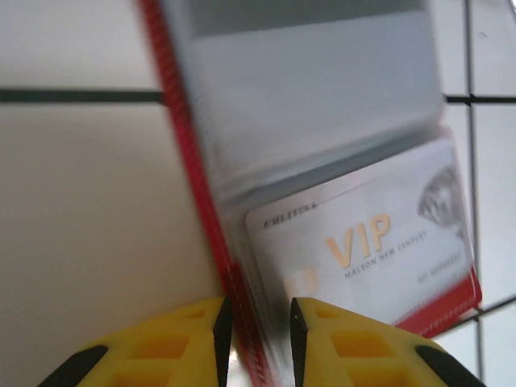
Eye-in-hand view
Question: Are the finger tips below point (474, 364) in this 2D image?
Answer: No.

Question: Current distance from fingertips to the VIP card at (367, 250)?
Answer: Around 0.045 meters to the VIP card at (367, 250).

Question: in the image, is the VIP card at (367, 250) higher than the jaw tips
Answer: Yes.

